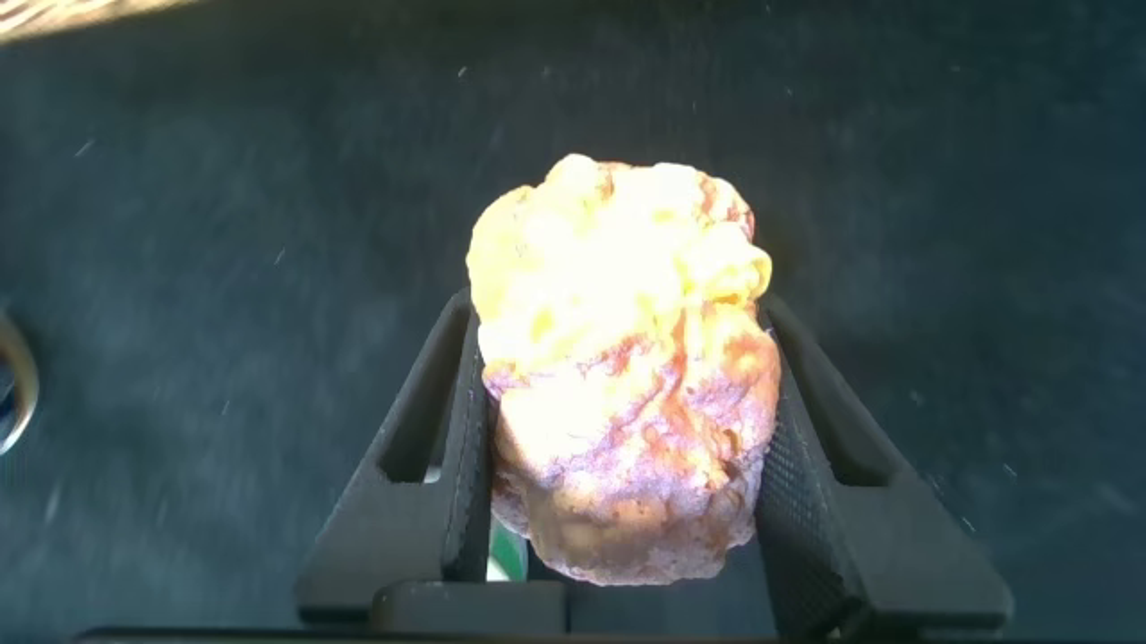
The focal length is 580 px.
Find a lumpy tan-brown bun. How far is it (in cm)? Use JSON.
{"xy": [622, 271], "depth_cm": 9.2}
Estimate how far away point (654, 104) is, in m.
0.16
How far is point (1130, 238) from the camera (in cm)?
16.4
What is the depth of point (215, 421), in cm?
19.3
